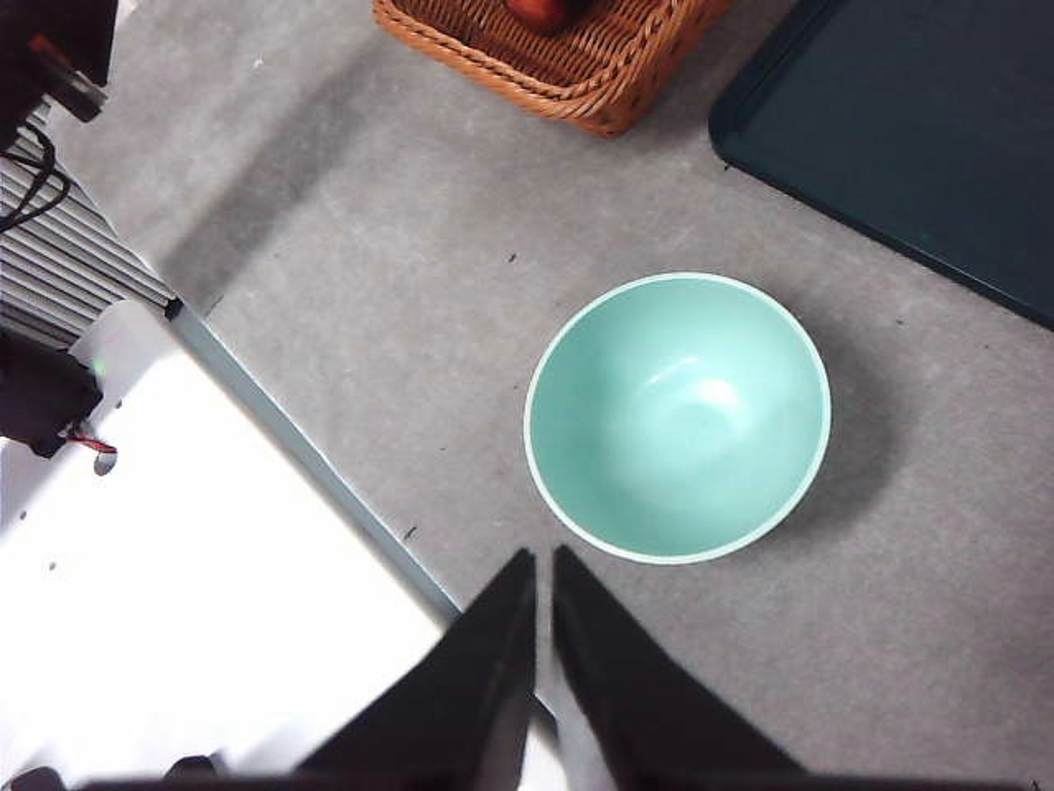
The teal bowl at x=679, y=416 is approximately 12 centimeters in width.
